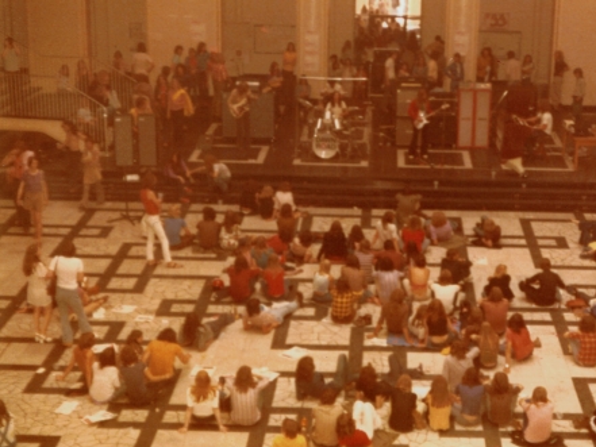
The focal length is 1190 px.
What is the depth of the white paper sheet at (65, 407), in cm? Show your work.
Endpoints: (54, 411), (80, 402)
Real size ≈ 34.7 cm
Apparent size = √((80 − 54)² + (411 − 402)²) = 28 px
Depth = focal length × real size ÷ apparent size = 1190 × 34.7 ÷ 28 = 1474.8 cm
